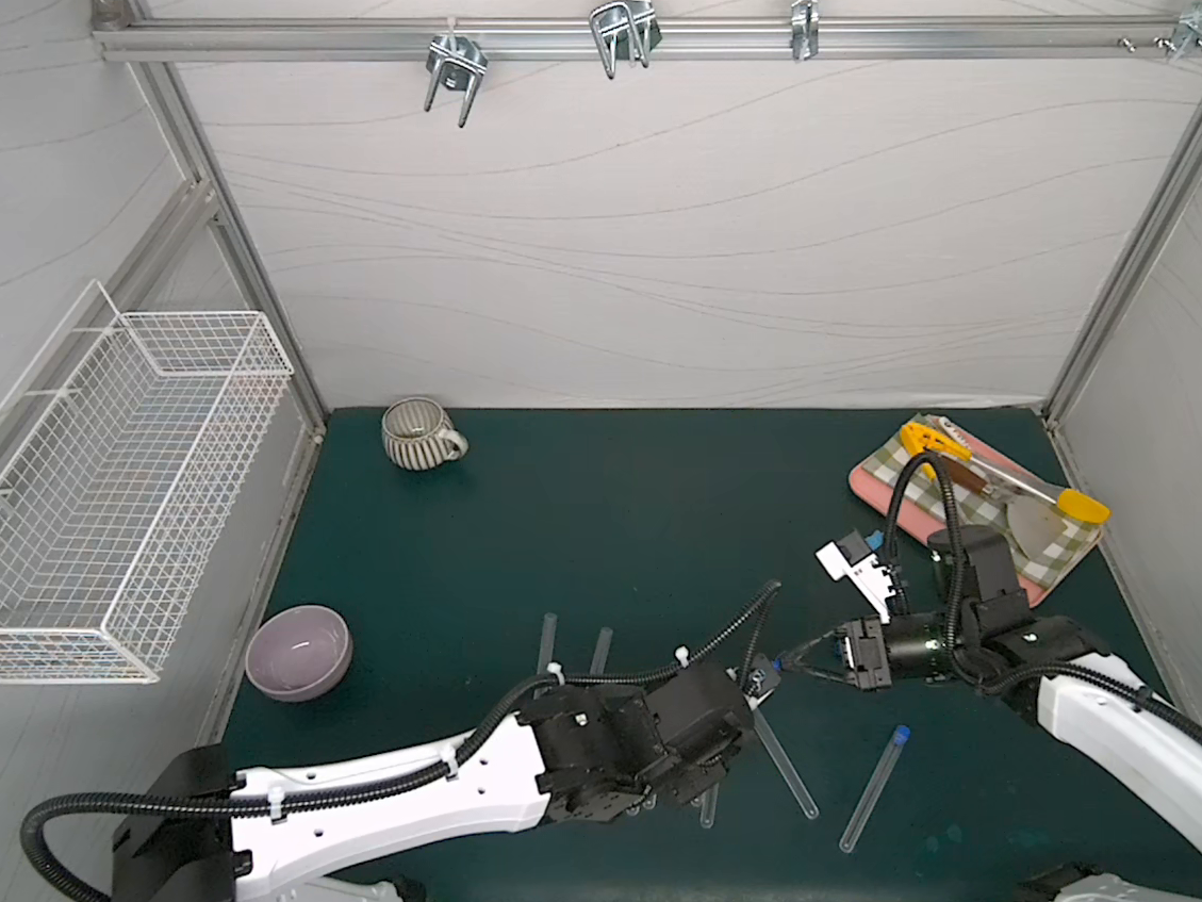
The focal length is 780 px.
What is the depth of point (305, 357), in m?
1.169
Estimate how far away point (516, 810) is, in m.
0.486
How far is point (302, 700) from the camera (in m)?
0.869
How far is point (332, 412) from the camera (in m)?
1.247
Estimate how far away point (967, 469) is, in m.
1.151
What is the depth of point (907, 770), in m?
0.874
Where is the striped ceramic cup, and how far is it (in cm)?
(420, 437), 110.5 cm
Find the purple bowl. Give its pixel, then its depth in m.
(302, 653), 0.938 m
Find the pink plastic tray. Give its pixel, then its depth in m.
(1001, 455), 1.168 m
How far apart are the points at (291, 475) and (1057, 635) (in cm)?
106.4
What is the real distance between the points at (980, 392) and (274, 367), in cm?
102.4
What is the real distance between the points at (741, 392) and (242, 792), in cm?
93.7
